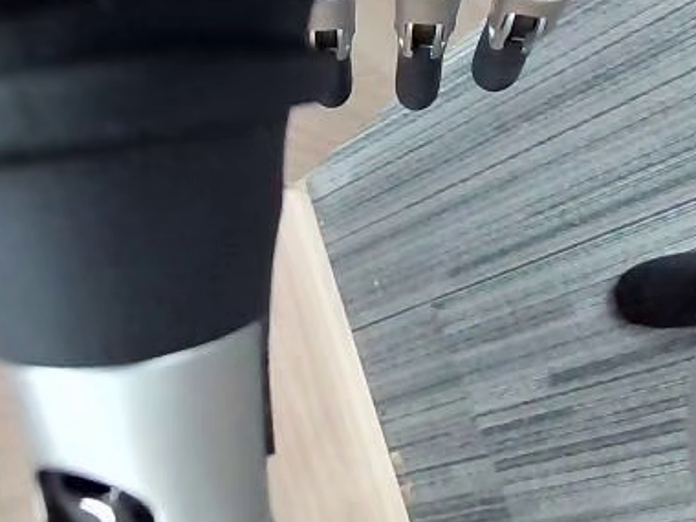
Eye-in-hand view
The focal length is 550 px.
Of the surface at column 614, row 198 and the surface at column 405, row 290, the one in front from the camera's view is the surface at column 614, row 198.
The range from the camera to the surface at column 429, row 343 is 66.7 centimetres.
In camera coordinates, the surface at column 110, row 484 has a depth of 6.3 centimetres.
